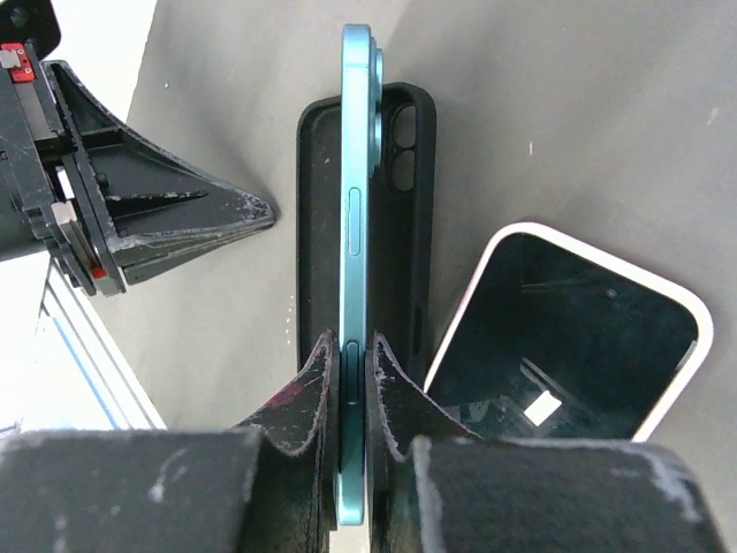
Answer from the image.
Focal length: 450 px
Question: Camera-to-point at (23, 187) range? Report lengths in mm. Leave out the unit.
Answer: 172

Question: Distance from camera: which is greater, the point at (472, 349) or the point at (20, 373)?
Answer: point at (20, 373)

Question: Which is at less depth: the point at (363, 381) or the point at (15, 318)?
Answer: point at (363, 381)

Question: For my depth test, please say which of the point at (70, 417) and the point at (103, 471) is the farther object.
Answer: point at (70, 417)

